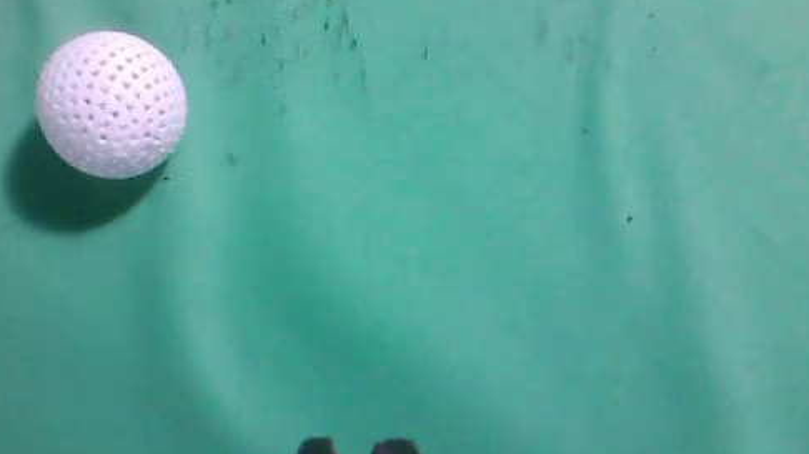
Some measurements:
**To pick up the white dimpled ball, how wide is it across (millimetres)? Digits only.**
38

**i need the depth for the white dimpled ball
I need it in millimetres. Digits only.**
216

